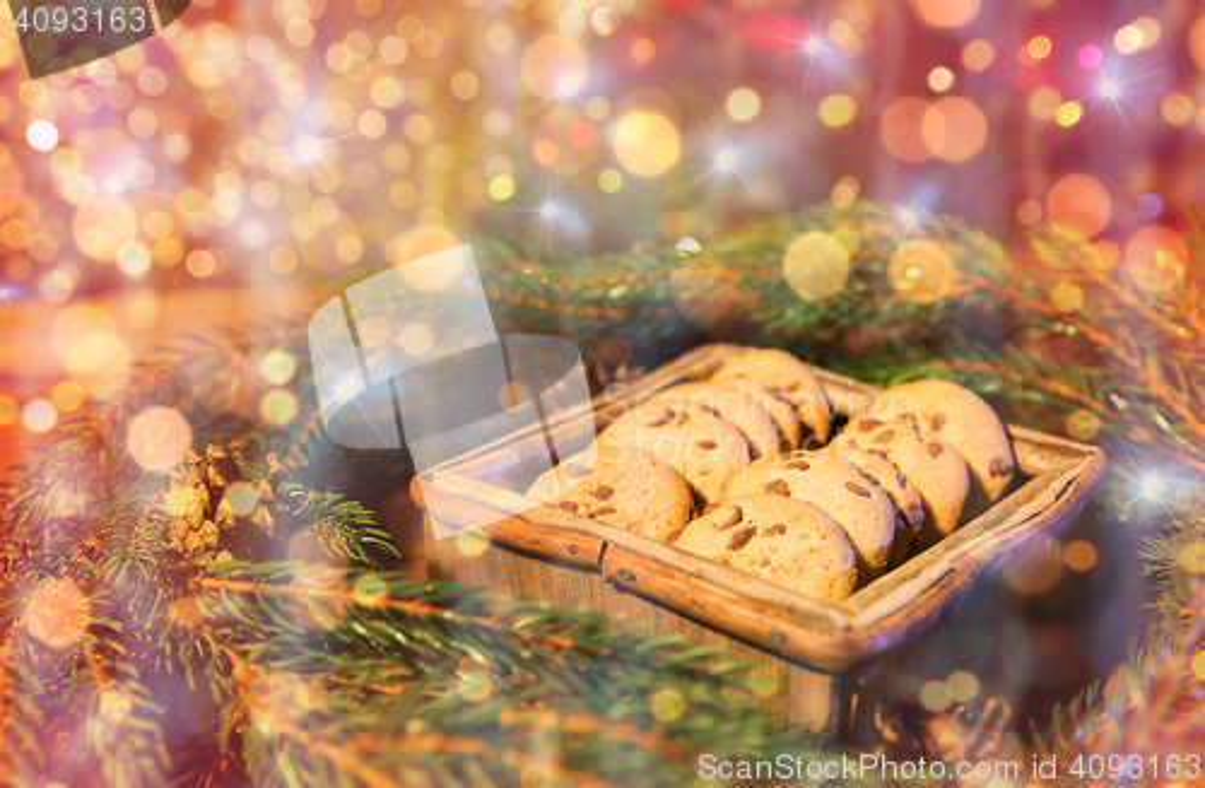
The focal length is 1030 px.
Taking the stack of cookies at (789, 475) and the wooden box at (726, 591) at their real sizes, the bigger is the wooden box.
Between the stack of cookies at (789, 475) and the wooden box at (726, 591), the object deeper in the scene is the stack of cookies.
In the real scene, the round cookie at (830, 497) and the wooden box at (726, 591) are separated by 6.2 cm, point to point.
